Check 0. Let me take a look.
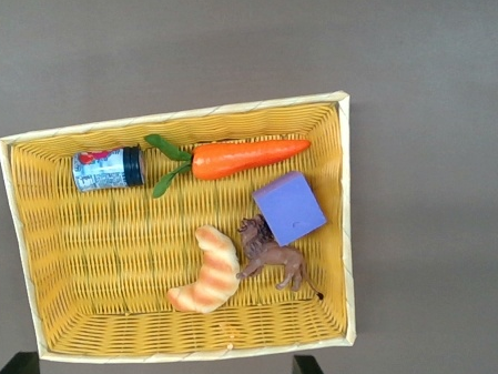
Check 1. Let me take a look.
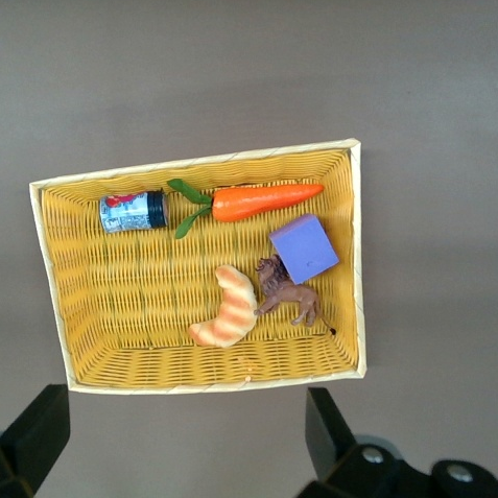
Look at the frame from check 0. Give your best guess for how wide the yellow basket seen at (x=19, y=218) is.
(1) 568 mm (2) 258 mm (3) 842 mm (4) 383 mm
4
